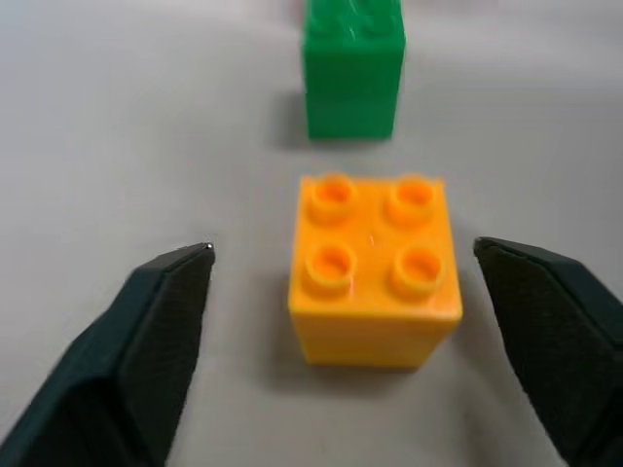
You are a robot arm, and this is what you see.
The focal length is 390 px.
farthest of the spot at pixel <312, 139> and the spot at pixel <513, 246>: spot at pixel <312, 139>
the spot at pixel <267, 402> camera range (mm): 87
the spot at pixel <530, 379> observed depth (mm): 75
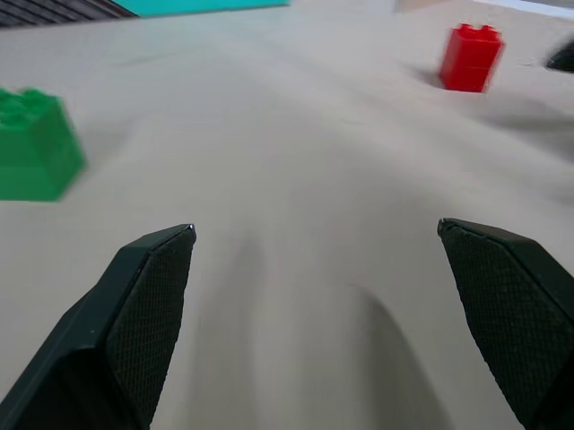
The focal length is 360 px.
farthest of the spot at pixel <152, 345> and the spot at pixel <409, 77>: spot at pixel <409, 77>
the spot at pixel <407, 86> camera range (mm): 272
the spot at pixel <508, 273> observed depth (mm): 71
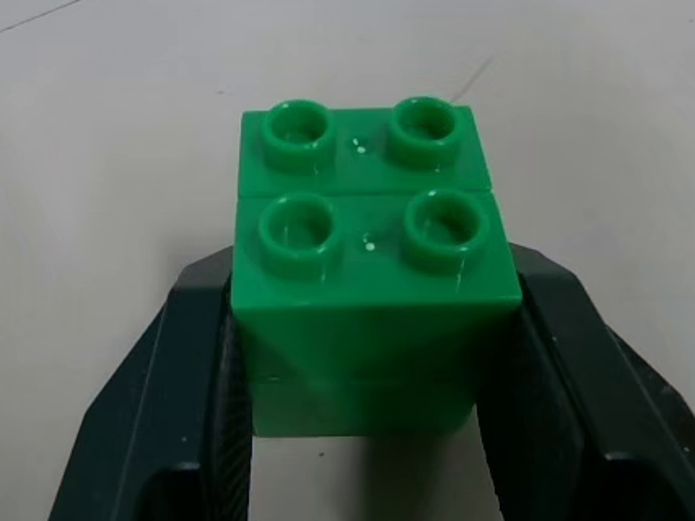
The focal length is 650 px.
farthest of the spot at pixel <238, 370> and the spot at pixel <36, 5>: spot at pixel <36, 5>
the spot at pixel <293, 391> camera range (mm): 89
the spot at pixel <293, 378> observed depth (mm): 86
